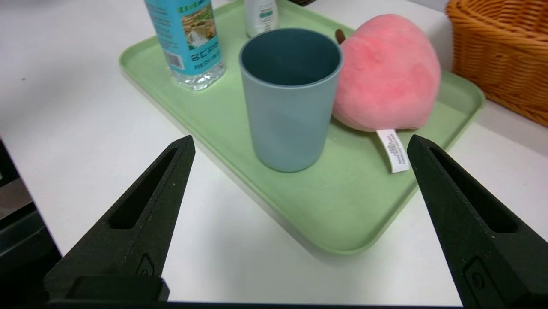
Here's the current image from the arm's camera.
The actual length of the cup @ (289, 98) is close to 117 millimetres.
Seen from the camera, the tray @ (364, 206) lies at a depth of 237 millimetres.
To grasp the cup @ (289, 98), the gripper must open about 64 millimetres.
